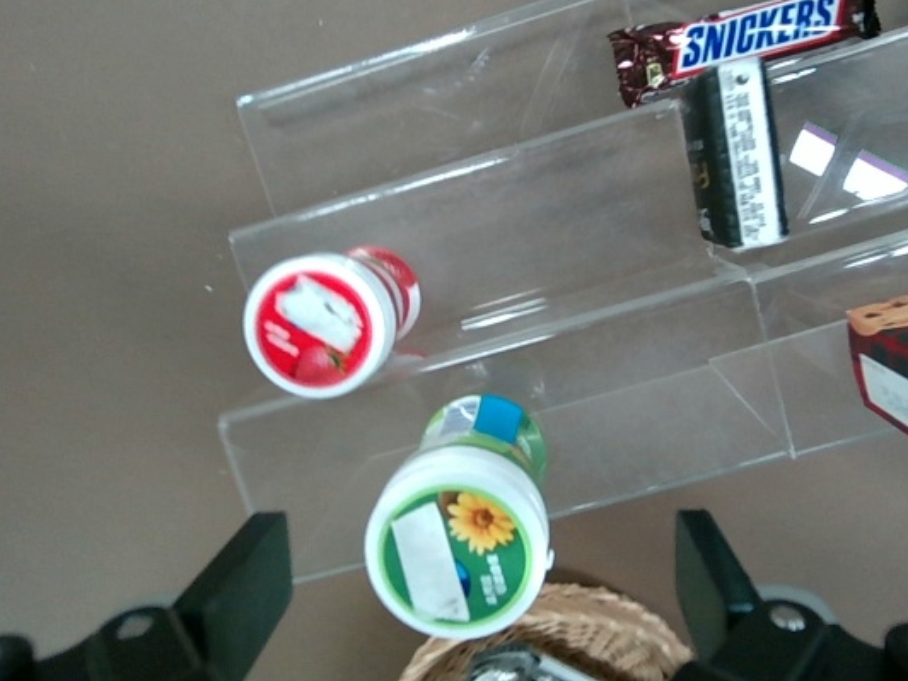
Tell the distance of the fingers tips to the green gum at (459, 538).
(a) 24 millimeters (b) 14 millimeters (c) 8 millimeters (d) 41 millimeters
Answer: (d)
